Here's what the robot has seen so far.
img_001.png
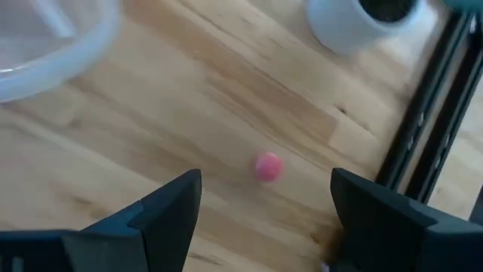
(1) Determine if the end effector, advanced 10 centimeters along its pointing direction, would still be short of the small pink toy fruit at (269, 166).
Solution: Yes
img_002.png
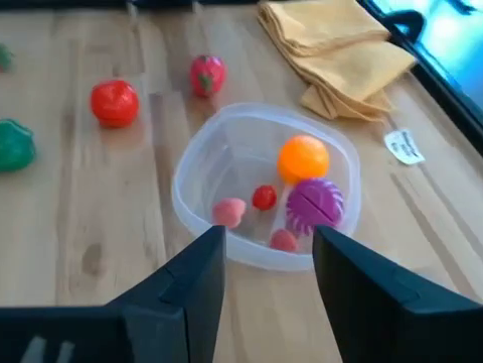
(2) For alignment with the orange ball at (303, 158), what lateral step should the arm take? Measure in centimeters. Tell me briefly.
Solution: Best guess: 5 centimeters to the right.
